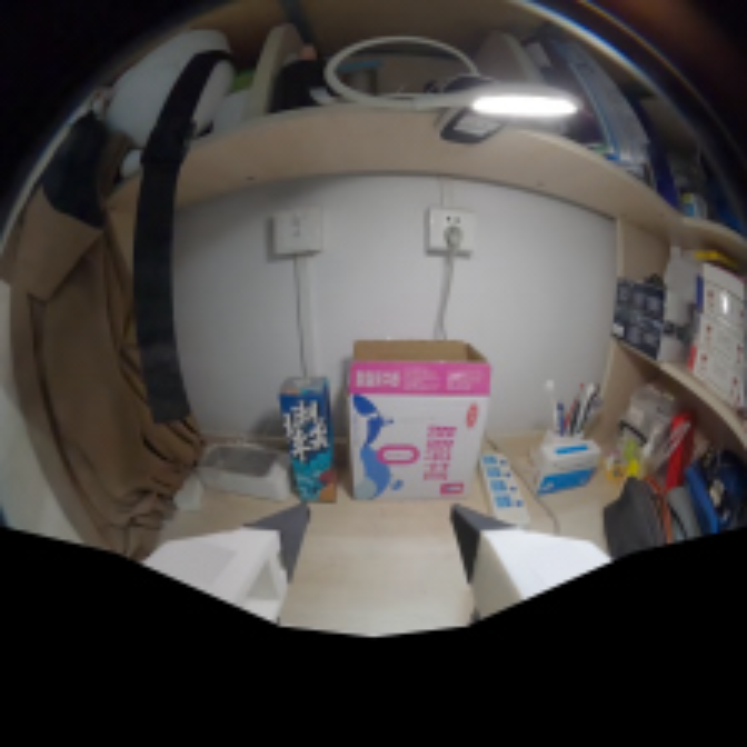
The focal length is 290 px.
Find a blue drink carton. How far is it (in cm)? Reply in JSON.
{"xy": [305, 401], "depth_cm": 43.2}
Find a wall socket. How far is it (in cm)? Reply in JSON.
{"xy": [438, 218], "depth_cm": 46.4}
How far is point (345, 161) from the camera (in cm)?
38.0
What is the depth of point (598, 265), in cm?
51.2
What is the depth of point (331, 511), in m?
0.496
